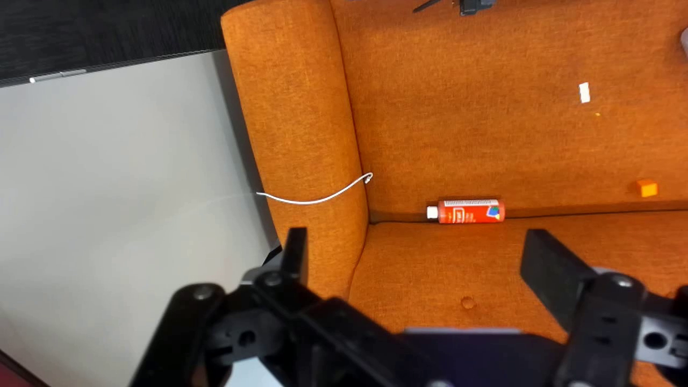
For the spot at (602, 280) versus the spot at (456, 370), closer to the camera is the spot at (456, 370).
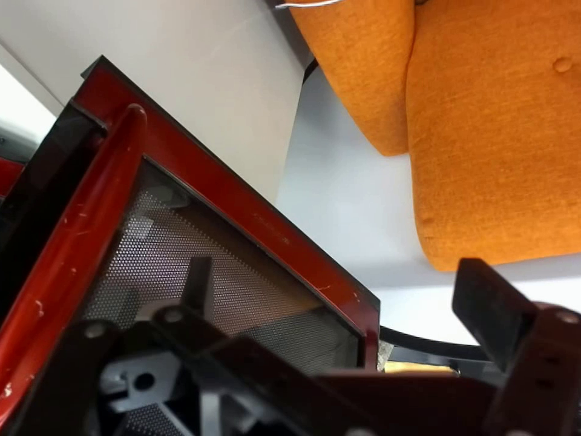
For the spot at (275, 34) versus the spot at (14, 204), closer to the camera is the spot at (14, 204).
